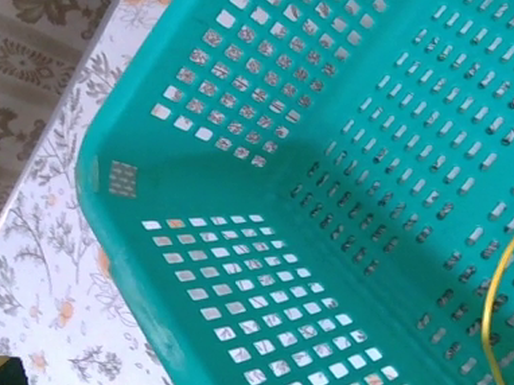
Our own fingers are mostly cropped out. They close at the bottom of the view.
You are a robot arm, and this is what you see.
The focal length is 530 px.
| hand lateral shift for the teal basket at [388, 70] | Right by 2 inches |
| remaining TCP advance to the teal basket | 8 inches |
